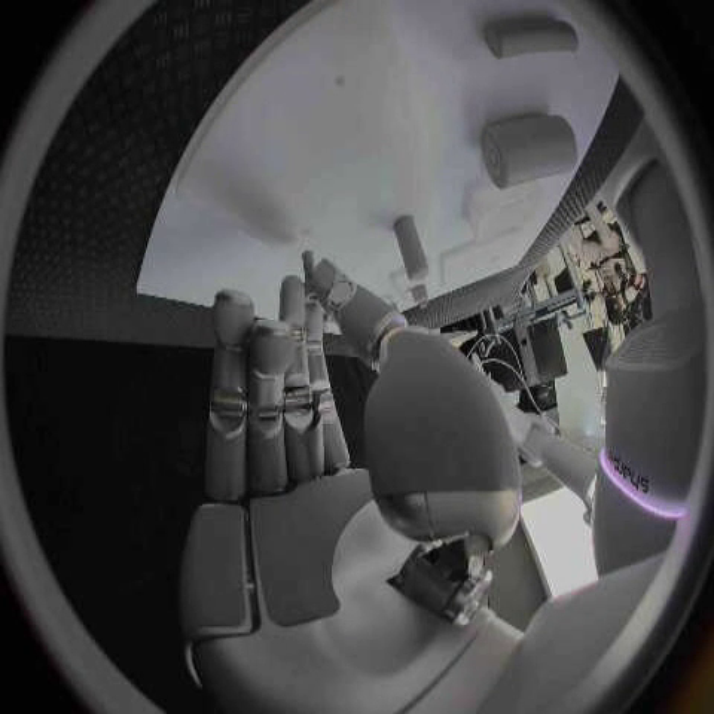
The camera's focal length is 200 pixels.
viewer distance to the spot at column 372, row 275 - 8.8 inches.
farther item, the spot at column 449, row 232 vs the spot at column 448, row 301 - The spot at column 448, row 301.
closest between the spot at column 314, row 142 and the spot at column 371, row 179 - The spot at column 314, row 142.
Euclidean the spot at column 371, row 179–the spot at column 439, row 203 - 2.8 inches.
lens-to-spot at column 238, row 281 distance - 6.1 inches.
